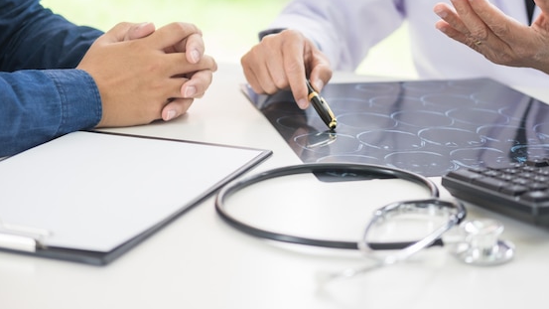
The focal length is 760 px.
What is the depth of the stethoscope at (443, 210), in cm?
60.7
